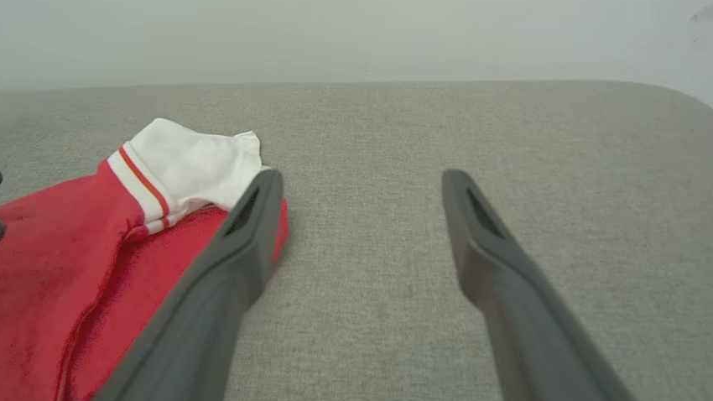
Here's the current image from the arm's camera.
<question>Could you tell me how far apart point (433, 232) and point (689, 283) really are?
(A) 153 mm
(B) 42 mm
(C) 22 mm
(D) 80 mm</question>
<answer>(A) 153 mm</answer>
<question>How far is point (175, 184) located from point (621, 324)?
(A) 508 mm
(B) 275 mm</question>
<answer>(B) 275 mm</answer>
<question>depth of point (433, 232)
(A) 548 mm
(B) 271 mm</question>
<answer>(B) 271 mm</answer>
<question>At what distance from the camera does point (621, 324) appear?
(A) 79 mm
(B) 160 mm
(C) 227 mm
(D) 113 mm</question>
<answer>(C) 227 mm</answer>
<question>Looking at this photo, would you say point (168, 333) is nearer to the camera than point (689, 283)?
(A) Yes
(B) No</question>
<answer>(A) Yes</answer>
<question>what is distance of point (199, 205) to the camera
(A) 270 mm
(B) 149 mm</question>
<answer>(A) 270 mm</answer>
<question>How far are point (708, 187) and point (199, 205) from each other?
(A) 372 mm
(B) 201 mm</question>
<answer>(A) 372 mm</answer>
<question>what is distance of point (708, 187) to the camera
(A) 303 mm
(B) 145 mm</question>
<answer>(A) 303 mm</answer>
